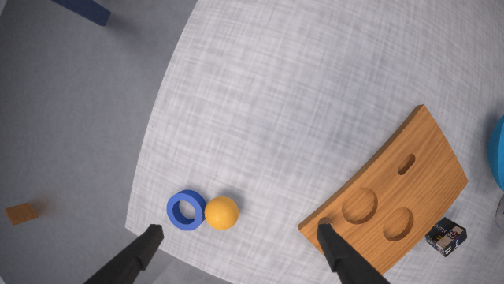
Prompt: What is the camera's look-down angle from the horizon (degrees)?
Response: 82

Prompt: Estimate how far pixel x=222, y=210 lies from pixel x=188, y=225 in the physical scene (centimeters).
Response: 6

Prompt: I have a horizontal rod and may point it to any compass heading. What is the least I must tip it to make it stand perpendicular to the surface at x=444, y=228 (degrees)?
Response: 0

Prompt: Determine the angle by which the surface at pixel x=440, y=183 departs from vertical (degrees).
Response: 90

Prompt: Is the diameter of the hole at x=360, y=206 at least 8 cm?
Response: no

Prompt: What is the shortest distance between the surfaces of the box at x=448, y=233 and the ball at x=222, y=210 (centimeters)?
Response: 26

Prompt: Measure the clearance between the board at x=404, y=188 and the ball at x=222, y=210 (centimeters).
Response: 7

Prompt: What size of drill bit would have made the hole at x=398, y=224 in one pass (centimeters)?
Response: 5

